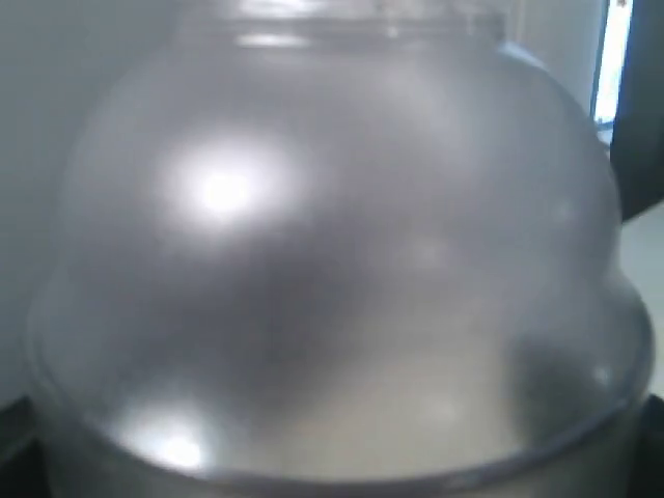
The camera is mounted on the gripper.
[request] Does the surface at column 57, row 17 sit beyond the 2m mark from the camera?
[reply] No.
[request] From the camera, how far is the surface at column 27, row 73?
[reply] Approximately 0.667m.
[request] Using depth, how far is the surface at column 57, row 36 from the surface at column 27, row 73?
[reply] Approximately 0.062m.
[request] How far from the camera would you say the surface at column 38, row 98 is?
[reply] Approximately 0.682m.
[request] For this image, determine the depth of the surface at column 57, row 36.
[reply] Approximately 0.678m.
